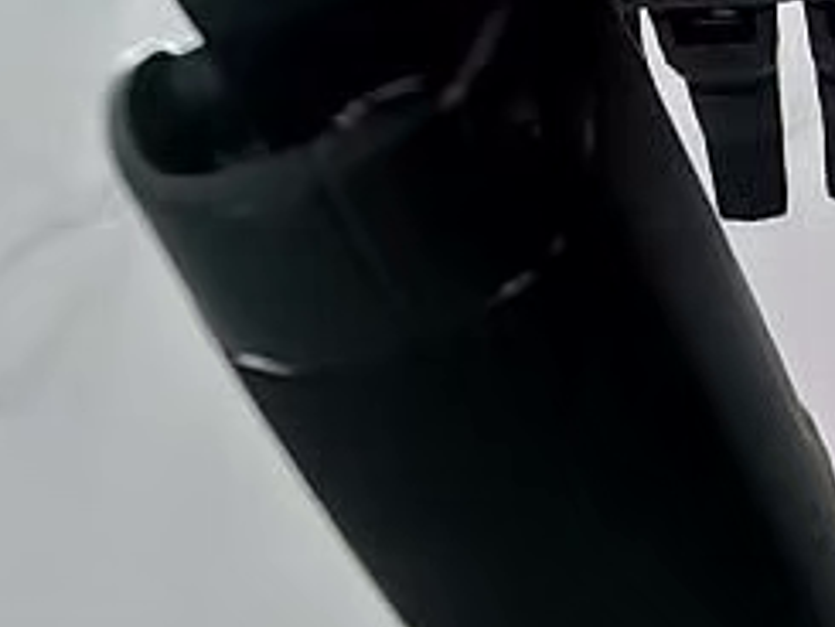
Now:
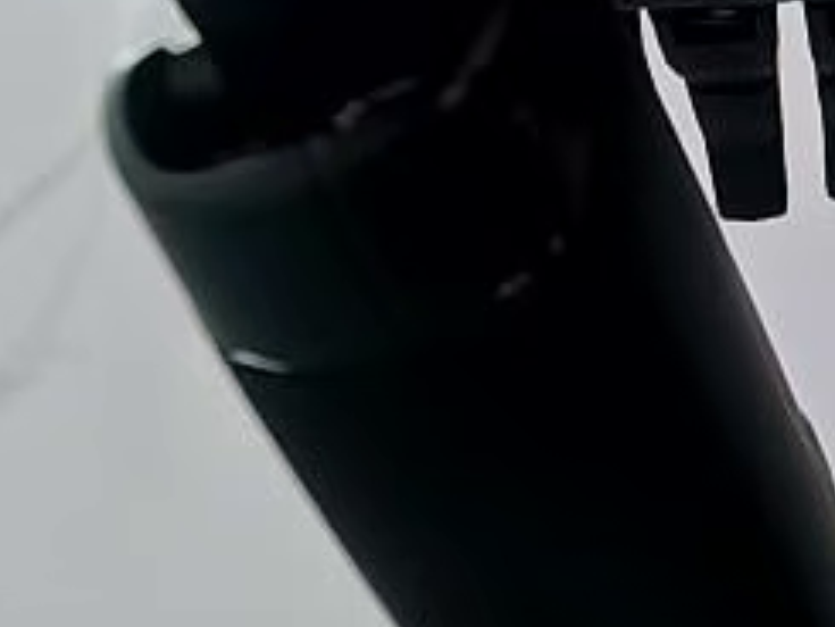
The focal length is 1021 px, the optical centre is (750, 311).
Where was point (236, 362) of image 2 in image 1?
on the gripper
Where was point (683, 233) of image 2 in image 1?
on the gripper
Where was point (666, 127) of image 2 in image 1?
on the gripper
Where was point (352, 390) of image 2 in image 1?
on the gripper
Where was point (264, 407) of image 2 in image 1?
on the gripper
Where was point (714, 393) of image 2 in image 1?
on the gripper
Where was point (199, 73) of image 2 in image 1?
on the gripper
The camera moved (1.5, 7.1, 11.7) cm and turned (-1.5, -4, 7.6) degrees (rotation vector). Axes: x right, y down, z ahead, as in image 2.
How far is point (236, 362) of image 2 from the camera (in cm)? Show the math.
Same point in image 1: it moves with the camera, so can't triangulate
Estimated depth: about 5.8 cm
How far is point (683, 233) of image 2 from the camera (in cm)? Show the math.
Same point in image 1: it moves with the camera, so can't triangulate
Estimated depth: about 6.3 cm
